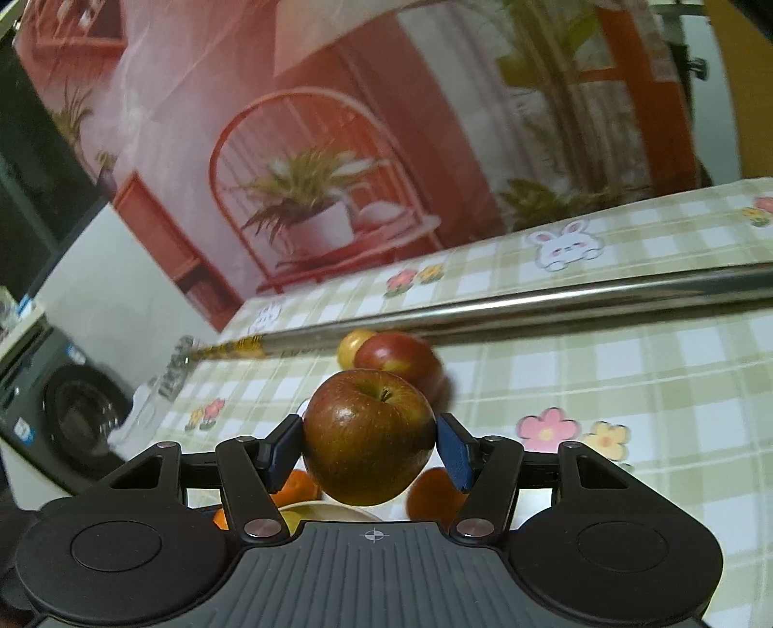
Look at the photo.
Prompt: How far away does the dark red apple sit from the point where this was shot in cm? Digits only.
Response: 11.7

Prompt: Judging by the image, how wide do you think the dark red apple is in cm? Digits only.
Response: 4.8

Prompt: How far off is the washing machine from whoever took this picture in cm? Digits only.
Response: 118.3

